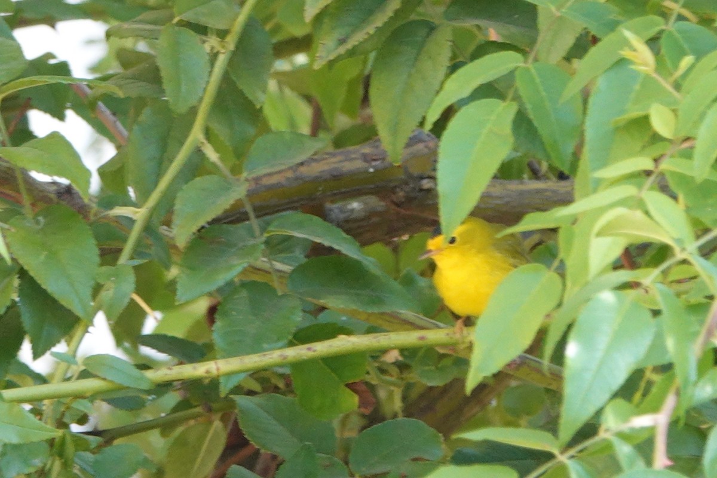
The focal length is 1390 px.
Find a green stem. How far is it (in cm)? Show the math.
Pixel: (162, 421)
Opposite edges: (98, 435), (233, 404)
Apparent span = sqrt((233 - 98)^2 + (435 - 404)^2) = 139 px
Real span ≈ 7.3 cm
Distance from the camera = focal length * real span / apparent span = 1390 * 7.3 / 139 = 73.0 cm
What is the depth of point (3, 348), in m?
0.650
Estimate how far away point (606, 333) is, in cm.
48.6
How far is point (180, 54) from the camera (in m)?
0.647
